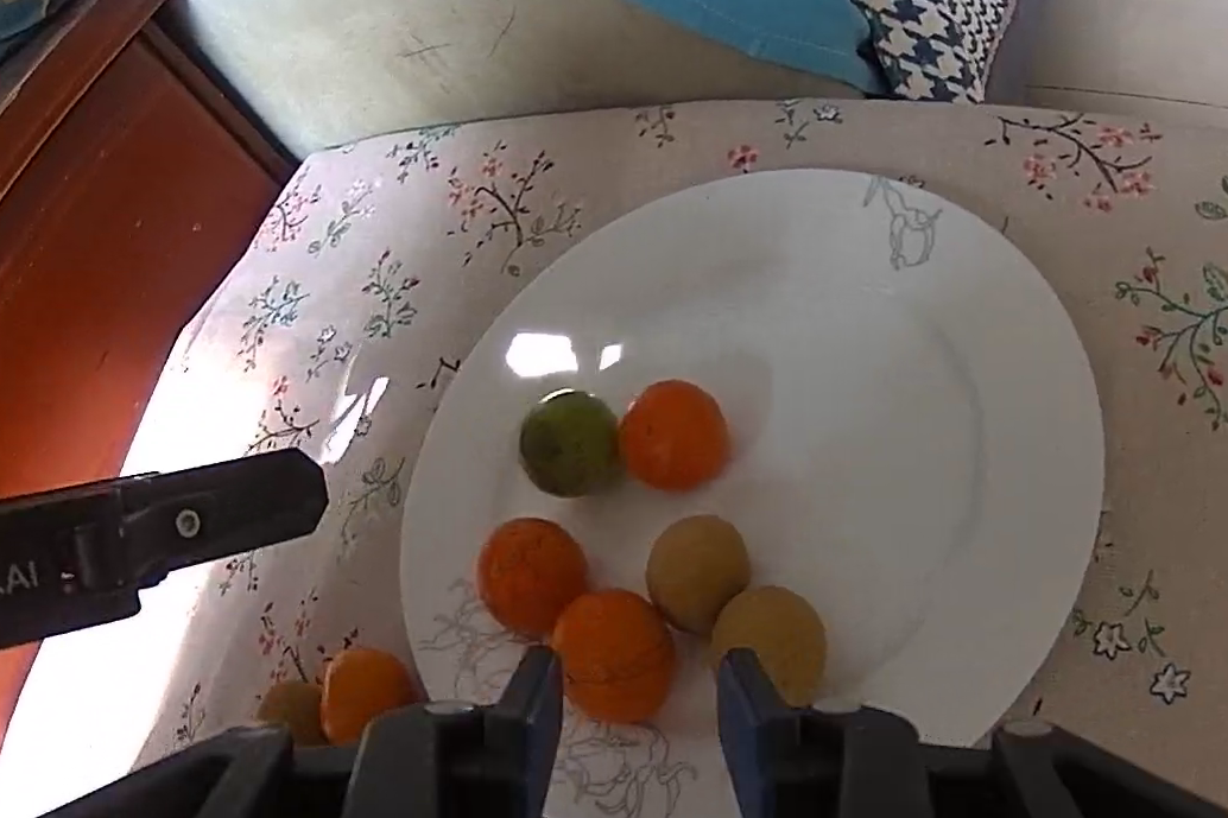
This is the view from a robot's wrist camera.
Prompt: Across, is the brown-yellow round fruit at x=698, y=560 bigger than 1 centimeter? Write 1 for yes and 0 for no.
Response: 1

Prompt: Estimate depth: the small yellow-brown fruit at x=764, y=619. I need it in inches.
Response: 7.8 inches

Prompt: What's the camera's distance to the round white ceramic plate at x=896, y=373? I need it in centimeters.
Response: 23.4 centimeters

